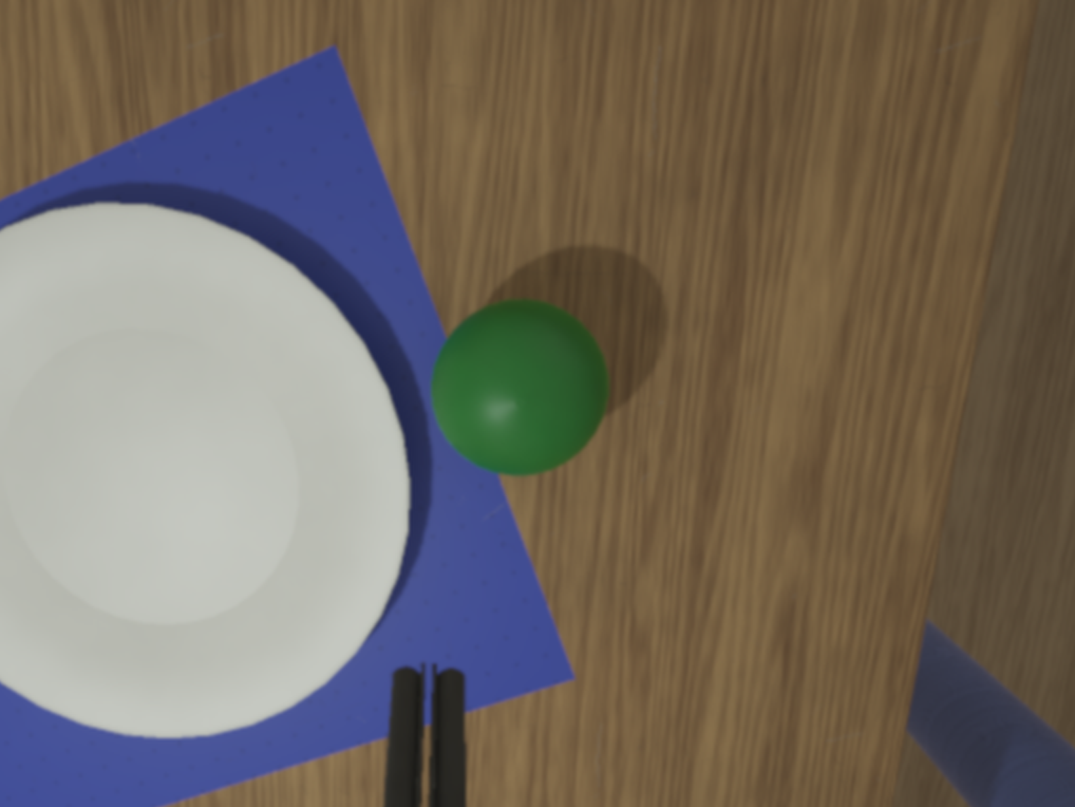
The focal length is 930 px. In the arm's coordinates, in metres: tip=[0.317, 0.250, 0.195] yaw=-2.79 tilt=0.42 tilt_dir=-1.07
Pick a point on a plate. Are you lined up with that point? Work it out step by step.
Plate: pixel (142, 470)
Where the gripper would land: (474, 424)
Error right in the image ~ -0.154 m
Error up in the image ~ -0.039 m
Image right, in the arm's axes = (cos(yaw), sin(yaw)) = (cos(-2.79), sin(-2.79)) = (-0.939, -0.344)
Image up, in the arm's axes = (-sin(yaw), cos(yaw)) = (0.344, -0.939)
Move = error right * image right + error up * image up = -0.154 * (-0.939, -0.344) + (-0.039) * (0.344, -0.939) = (0.131, 0.090) m
Target = tip + move = (0.317, 0.250) + (0.131, 0.090) = (0.448, 0.340) m
Distance to move = sqrt(0.131**2 + 0.090**2) = 0.159 m
Lined up (within 0.02 m)? 0.159 >= 0.02, so no
